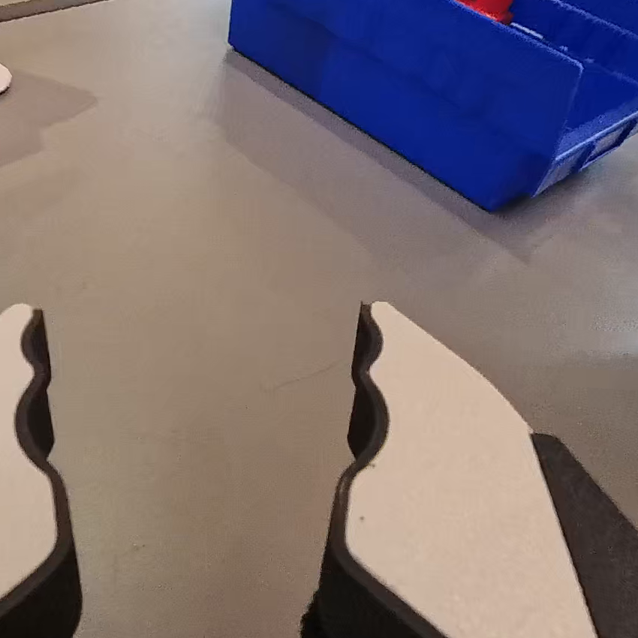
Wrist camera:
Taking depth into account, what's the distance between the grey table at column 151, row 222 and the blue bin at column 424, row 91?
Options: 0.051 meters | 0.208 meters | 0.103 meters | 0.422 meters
0.208 meters
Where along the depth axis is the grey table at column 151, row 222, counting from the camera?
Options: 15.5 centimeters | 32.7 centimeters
32.7 centimeters
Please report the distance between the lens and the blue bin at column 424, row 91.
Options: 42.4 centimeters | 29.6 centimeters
42.4 centimeters
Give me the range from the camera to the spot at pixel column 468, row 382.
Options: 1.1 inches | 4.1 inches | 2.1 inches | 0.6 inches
4.1 inches
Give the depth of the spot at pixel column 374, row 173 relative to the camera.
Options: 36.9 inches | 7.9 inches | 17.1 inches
17.1 inches
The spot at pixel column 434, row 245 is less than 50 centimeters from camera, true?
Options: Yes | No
Yes
